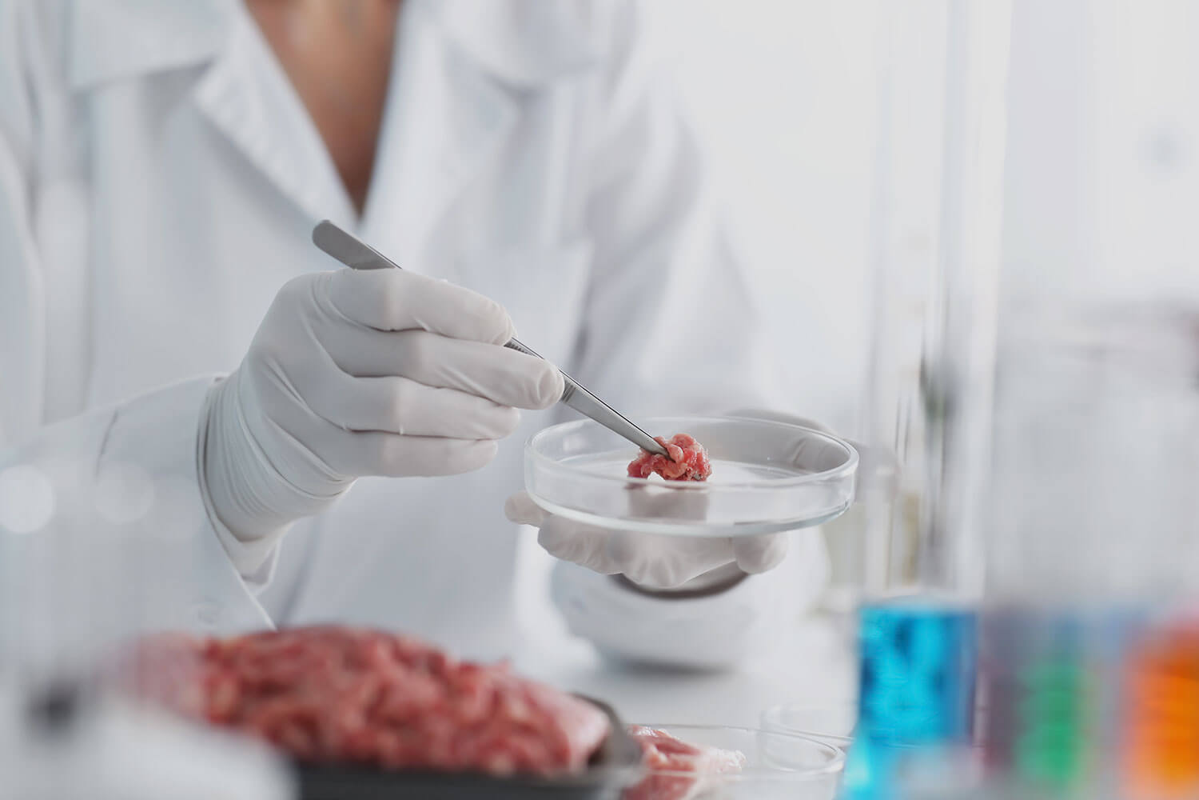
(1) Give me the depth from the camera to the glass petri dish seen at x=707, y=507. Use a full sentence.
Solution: The glass petri dish seen at x=707, y=507 sits 15.7 in from the camera.
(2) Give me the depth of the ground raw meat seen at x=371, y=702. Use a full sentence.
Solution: The ground raw meat seen at x=371, y=702 sits 13.3 in from the camera.
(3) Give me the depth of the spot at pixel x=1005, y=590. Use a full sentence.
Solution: The spot at pixel x=1005, y=590 sits 13.6 in from the camera.
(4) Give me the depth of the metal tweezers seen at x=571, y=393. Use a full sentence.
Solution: The metal tweezers seen at x=571, y=393 sits 18.6 in from the camera.
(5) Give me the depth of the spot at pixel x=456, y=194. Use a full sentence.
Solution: The spot at pixel x=456, y=194 sits 26.7 in from the camera.
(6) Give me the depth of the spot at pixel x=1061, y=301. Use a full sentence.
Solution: The spot at pixel x=1061, y=301 sits 14.1 in from the camera.
